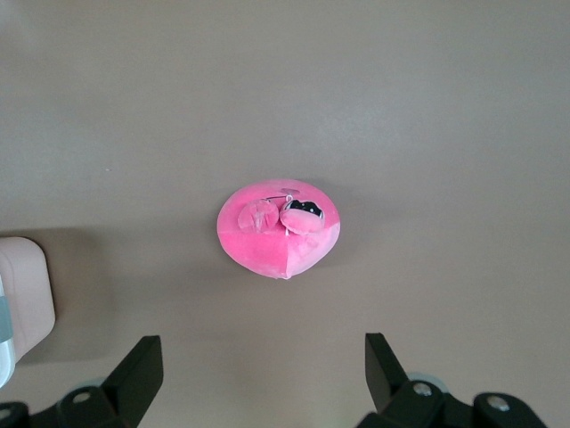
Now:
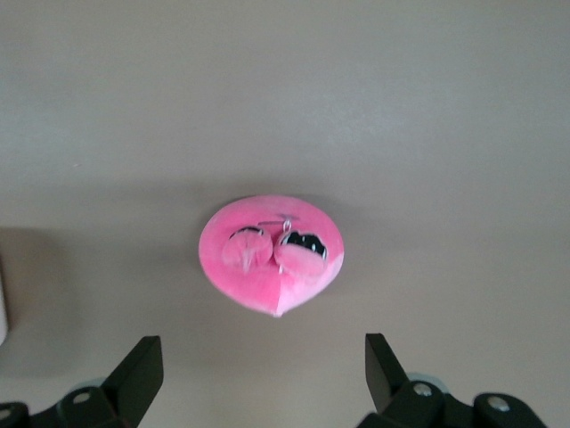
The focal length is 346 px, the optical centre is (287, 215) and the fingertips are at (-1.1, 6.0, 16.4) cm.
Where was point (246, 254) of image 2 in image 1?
[257, 215]
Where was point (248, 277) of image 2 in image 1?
[261, 240]
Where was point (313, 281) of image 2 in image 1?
[314, 243]
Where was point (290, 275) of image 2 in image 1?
[295, 236]
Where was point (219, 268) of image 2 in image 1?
[236, 237]
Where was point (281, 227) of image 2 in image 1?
[285, 199]
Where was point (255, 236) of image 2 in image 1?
[263, 202]
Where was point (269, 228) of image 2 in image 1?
[274, 200]
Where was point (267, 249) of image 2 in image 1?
[274, 212]
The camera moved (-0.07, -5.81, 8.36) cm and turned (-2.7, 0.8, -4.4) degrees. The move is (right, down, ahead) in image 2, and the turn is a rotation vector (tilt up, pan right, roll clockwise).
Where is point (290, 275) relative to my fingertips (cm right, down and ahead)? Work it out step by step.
Same point in image 1: (295, 236)
Lens distortion: small
With the camera's turn undone = (295, 236) rotated by (2.7, -0.8, 4.4) degrees = (289, 220)
Disparity in y = 220 - 275 = -55 px
Pixels from centre = 220 - 215 = 5 px
Depth = (focal length * move down - pixels from centre * move ahead) / disparity = (346 * (-5.81) - 5 * 8.36) / (-55) = (-2010.26 - 41.8) / (-55) = -2052.06 / (-55) = 37.3 cm
Right of the camera = (x - centre x) * depth / focal length = (290 - 287) * 37.3 / 346 = 0.3 cm
Down from the camera = (y - centre y) * depth / focal length = (275 - 215) * 37.3 / 346 = 6.5 cm
Offset = (right, down, depth) - fingertips = (0.3, 6.5, 37.3) - (-1.1, 6.0, 16.4) = (1.4, 0.5, 20.9) cm
Between the fingers? no
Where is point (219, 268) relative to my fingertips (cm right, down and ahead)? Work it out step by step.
Same point in image 1: (236, 237)
Lens distortion: small
With the camera's turn undone = (236, 237) rotated by (2.7, -0.8, 4.4) degrees = (230, 217)
Disparity in y = 217 - 268 = -51 px
Pixels from centre = 217 - 215 = 2 px
Depth = (focal length * move down - pixels from centre * move ahead) / disparity = (346 * (-5.81) - 2 * 8.36) / (-51) = (-2010.26 - 16.72) / (-51) = -2026.98 / (-51) = 39.7 cm
Right of the camera = (x - centre x) * depth / focal length = (219 - 287) * 39.7 / 346 = -7.8 cm
Down from the camera = (y - centre y) * depth / focal length = (268 - 215) * 39.7 / 346 = 6.1 cm
Offset = (right, down, depth) - fingertips = (-7.8, 6.1, 39.7) - (-1.1, 6.0, 16.4) = (-6.7, 0.1, 23.3) cm
Between the fingers? no
